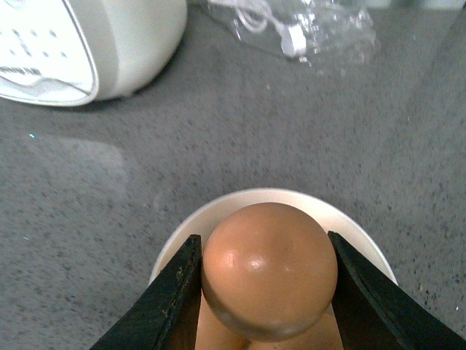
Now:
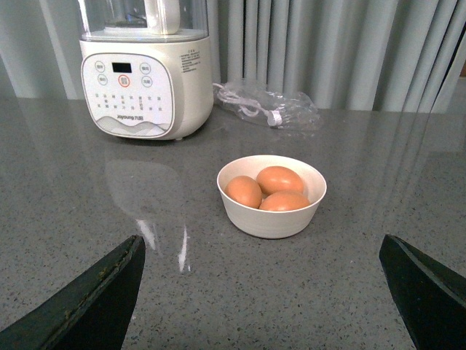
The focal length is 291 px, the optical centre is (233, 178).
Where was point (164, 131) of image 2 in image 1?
[86, 94]
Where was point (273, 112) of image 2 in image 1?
[291, 31]
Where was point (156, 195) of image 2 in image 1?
[63, 251]
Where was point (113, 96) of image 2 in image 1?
out of view
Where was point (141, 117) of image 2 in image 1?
[36, 71]
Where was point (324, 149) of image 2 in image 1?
[379, 113]
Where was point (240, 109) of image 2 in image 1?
[236, 19]
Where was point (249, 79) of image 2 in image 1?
out of view
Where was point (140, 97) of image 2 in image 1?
[15, 31]
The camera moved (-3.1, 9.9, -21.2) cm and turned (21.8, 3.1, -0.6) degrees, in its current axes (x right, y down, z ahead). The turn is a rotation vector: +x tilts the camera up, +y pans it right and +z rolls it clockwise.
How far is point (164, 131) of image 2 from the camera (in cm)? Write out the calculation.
Same point in image 1: (86, 94)
Lens distortion: small
Without the rotation = (86, 94) rotated by (-21.8, -3.1, 0.6) degrees = (72, 205)
Disparity in x = 72 − 164 = -92 px
Pixels from centre = 72 − 233 = -161 px
Depth = (focal length × move right − pixels from centre × move ahead) / disparity = (291 × (-3.1) − (-161) × (-21.2)) / (-92) = (-902.1 − 3413.2) / (-92) = -4315.3 / (-92) = 46.9 cm
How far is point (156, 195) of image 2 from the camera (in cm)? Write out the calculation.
Same point in image 1: (63, 251)
Lens distortion: small
Without the rotation = (63, 251) rotated by (-21.8, -3.1, 0.6) degrees = (2, 392)
Disparity in y = 392 − 195 = 197 px
Pixels from centre = 392 − 178 = 214 px
Depth = (focal length × move down − pixels from centre × move ahead) / disparity = (291 × 9.9 − 214 × (-21.2)) / 197 = (2880.9 − (-4536.8)) / 197 = 7417.7 / 197 = 37.7 cm
